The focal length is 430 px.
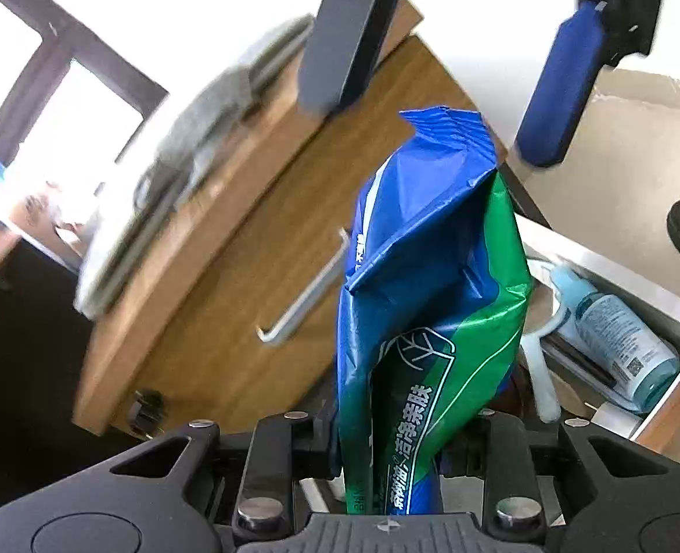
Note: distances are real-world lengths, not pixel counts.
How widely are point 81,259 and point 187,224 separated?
1.659 ft

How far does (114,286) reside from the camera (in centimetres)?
36.6

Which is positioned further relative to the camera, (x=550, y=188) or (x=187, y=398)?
(x=550, y=188)

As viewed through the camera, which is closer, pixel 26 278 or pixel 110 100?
pixel 26 278

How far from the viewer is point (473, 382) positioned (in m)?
0.09

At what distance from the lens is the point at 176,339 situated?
304mm

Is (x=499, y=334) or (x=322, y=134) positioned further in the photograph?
(x=322, y=134)

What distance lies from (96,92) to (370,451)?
162.6 centimetres

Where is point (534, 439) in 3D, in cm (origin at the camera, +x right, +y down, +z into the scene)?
(4.2, 3.5, 8.3)

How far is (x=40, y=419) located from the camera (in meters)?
0.69

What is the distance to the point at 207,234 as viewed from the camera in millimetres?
279

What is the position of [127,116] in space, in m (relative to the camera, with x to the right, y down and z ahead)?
(-0.767, -0.566, 1.336)

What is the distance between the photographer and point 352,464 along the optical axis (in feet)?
0.31

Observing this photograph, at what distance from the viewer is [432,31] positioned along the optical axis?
2.289 ft

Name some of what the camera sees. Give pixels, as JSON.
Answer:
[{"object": "blue-green packet", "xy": [427, 307]}]

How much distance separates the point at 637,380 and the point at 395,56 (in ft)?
0.88

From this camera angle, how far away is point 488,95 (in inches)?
31.06

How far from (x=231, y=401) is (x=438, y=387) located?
0.29 m
